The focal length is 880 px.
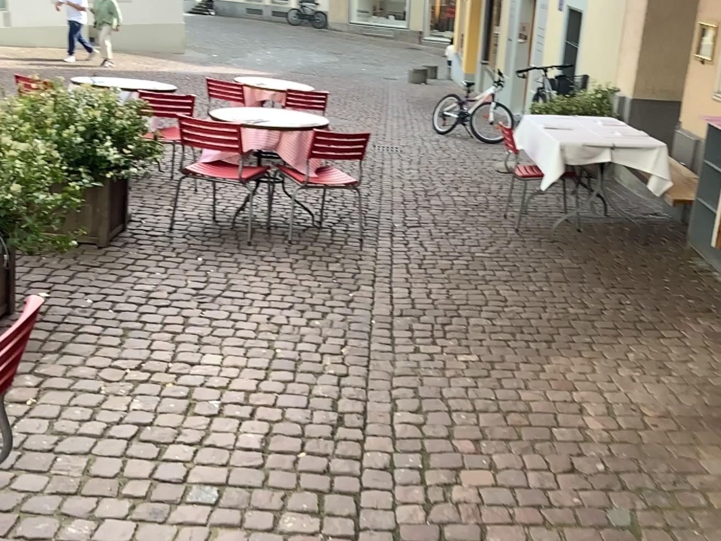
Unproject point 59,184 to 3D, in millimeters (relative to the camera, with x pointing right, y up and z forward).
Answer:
(-1376, 396, 4081)

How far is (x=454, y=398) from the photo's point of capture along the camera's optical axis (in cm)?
339

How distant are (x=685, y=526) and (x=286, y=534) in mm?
1142

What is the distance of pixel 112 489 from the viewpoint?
2573 mm

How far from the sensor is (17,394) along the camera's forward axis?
3096 mm

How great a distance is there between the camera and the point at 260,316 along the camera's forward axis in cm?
420

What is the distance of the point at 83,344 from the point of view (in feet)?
11.9

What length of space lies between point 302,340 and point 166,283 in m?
1.00

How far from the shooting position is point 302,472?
9.08 feet

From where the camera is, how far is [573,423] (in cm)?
318

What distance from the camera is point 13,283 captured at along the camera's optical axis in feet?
12.7

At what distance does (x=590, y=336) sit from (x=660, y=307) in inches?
28.0

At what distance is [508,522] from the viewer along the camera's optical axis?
2.52 m

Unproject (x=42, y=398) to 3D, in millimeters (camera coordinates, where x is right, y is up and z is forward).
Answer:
(-1094, -441, 3104)

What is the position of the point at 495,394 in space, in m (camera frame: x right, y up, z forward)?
(0.53, -0.48, 3.43)
